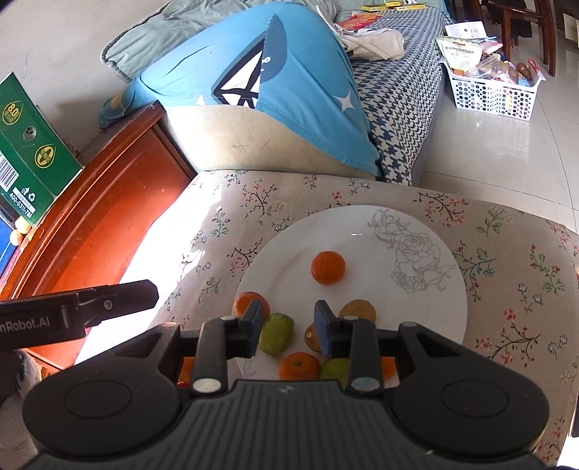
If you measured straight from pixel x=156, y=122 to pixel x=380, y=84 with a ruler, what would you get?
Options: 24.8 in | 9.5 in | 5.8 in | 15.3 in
15.3 in
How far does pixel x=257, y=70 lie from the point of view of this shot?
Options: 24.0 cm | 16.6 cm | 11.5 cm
24.0 cm
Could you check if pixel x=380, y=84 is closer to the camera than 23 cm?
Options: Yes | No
No
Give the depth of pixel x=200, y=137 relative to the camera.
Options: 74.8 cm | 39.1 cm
39.1 cm
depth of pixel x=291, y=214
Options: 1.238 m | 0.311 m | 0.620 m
0.311 m
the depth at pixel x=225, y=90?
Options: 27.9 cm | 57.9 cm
27.9 cm
